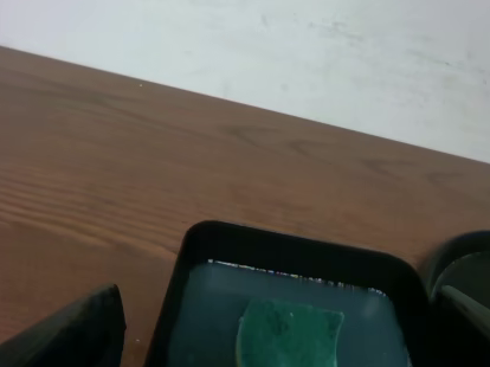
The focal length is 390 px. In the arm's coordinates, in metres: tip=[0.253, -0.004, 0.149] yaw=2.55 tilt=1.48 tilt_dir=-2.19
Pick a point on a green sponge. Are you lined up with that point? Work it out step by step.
Green sponge: pixel (287, 346)
Going straight down, the gripper lands: below the image
Error right in the image ≈ 0.041 m
Error up in the image ≈ 0.083 m
Image right, in the arm's axes = (cos(yaw), sin(yaw)) = (cos(2.55), sin(2.55)) = (-0.830, 0.558)
Image up, in the arm's axes = (-sin(yaw), cos(yaw)) = (-0.558, -0.830)
Move = error right * image right + error up * image up = 0.041 * (-0.830, 0.558) + 0.083 * (-0.558, -0.830) = (-0.080, -0.046) m
Target = tip + move = (0.253, -0.004) + (-0.080, -0.046) = (0.173, -0.050) m
Distance to move = sqrt((-0.080)^2 + (-0.046)^2) = 0.092 m
Lined up (within 0.02 m)? 0.092 >= 0.02, so no
